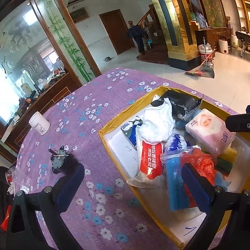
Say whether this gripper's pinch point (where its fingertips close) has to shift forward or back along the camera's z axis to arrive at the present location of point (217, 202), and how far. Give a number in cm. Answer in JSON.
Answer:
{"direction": "back", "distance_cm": 8.4}

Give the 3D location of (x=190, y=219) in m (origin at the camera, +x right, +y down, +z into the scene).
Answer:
(0.098, 0.146, 0.117)

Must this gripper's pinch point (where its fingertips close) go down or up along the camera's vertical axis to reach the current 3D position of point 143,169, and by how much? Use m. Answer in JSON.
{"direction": "down", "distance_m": 0.031}

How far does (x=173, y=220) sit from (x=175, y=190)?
63 millimetres

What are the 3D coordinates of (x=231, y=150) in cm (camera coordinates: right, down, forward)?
(17.2, 4.0, 13.1)

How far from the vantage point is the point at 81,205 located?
8.48 inches

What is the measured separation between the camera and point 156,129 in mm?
208

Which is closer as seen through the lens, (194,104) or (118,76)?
(194,104)

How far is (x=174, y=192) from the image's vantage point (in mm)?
136

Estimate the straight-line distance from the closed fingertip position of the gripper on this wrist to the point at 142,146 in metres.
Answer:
0.084

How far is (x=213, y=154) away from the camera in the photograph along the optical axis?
0.437ft

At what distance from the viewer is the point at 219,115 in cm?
19.8

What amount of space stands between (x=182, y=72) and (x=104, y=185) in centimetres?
215.9

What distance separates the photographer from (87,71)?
1.291 meters

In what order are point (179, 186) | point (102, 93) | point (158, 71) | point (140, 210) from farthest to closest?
point (158, 71), point (102, 93), point (140, 210), point (179, 186)

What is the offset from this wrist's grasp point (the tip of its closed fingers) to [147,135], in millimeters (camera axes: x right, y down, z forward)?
(32, -21, 84)

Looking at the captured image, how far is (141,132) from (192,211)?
0.551 feet

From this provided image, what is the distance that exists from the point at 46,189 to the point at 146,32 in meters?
3.997

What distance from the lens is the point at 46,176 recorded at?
317 mm

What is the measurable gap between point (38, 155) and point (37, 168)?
0.079 m

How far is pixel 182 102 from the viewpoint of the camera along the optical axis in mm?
203

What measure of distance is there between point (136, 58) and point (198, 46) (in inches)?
74.59

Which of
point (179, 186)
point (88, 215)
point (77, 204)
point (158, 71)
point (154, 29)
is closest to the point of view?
point (179, 186)

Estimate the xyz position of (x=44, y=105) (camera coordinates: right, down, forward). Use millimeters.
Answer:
(-855, -216, 1029)

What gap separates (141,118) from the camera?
28.5 centimetres

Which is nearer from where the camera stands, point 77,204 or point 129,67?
point 77,204

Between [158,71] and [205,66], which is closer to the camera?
[205,66]
